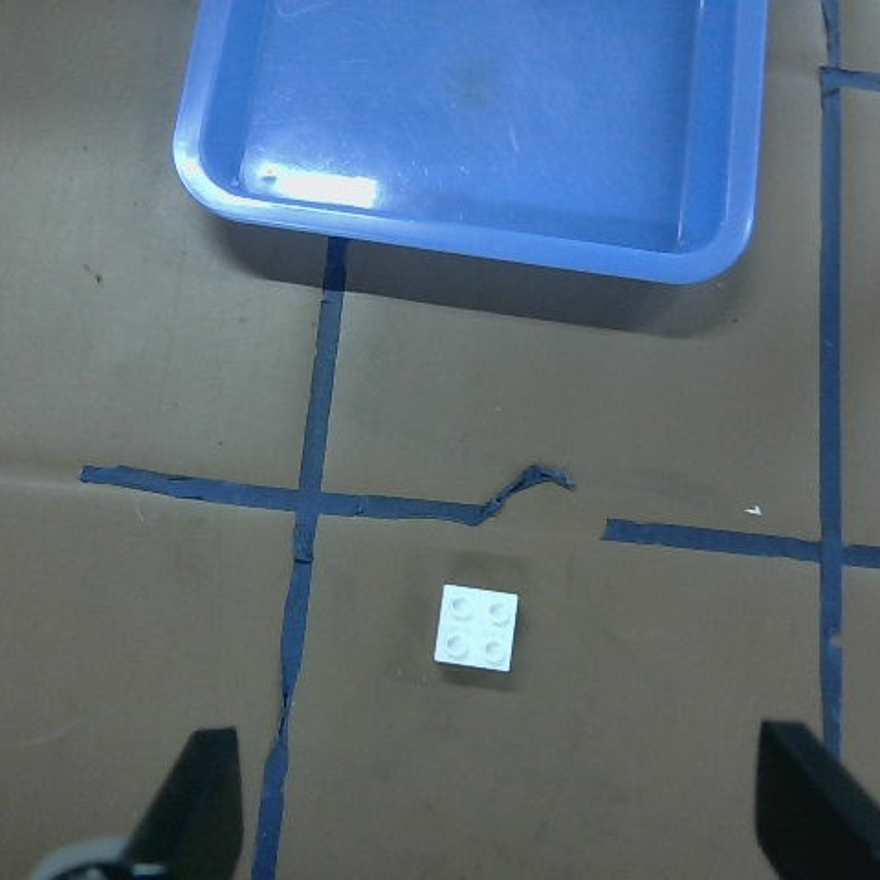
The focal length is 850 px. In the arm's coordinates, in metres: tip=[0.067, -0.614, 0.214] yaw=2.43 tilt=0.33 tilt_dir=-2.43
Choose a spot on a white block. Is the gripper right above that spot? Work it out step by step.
White block: at (477, 618)
Going straight down, the gripper lands at: (438, 687)
Gap right in the picture ≈ 0.016 m
Gap up in the picture ≈ 0.029 m
Picture right, in the arm's axes = (cos(yaw), sin(yaw)) = (cos(2.43), sin(2.43)) = (-0.757, 0.653)
Picture up, in the arm's axes = (-sin(yaw), cos(yaw)) = (-0.653, -0.757)
Move = gap right × picture right + gap up × picture up = 0.016 × (-0.757, 0.653) + 0.029 × (-0.653, -0.757) = (-0.031, -0.012) m
New position = tip + move = (0.067, -0.614) + (-0.031, -0.012) = (0.036, -0.626) m
Length of the move = √((-0.031)² + (-0.012)²) = 0.033 m
Lined up (within 0.02 m)? 0.033 ≥ 0.02, so no
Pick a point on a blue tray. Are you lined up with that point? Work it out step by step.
Blue tray: at (550, 132)
Going straight down, the gripper lands at: (438, 687)
Gap right in the picture ≈ 0.060 m
Gap up in the picture ≈ 0.264 m
Picture right, in the arm's axes = (cos(yaw), sin(yaw)) = (cos(2.43), sin(2.43)) = (-0.757, 0.653)
Picture up, in the arm's axes = (-sin(yaw), cos(yaw)) = (-0.653, -0.757)
Move = gap right × picture right + gap up × picture up = 0.060 × (-0.757, 0.653) + 0.264 × (-0.653, -0.757) = (-0.218, -0.161) m
New position = tip + move = (0.067, -0.614) + (-0.218, -0.161) = (-0.151, -0.775) m
Length of the move = √((-0.218)² + (-0.161)²) = 0.271 m
Lined up (within 0.02 m)? 0.271 ≥ 0.02, so no
